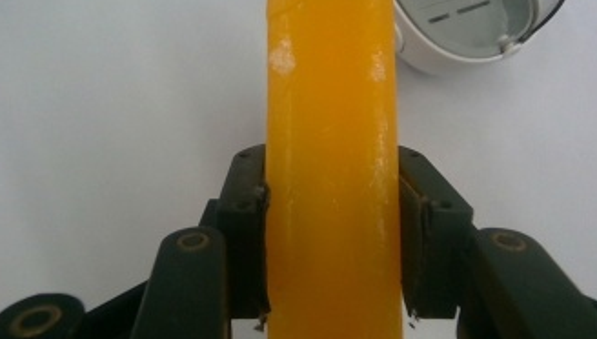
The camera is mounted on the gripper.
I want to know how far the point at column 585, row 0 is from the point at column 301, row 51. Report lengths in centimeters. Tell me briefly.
Approximately 24.3 cm.

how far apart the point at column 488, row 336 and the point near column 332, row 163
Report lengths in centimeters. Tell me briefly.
Approximately 4.1 cm.

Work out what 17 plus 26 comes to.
17 plus 26 comes to 43.

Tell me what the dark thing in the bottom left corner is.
Part of a black gripper finger

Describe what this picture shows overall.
A black two-fingered gripper is closed around an upright, smooth orange-yellow object with a few pale scuffs on it. Behind it is a plain white surface, and part of a round white item with a greyish, see-through-looking top shows at the upper right.

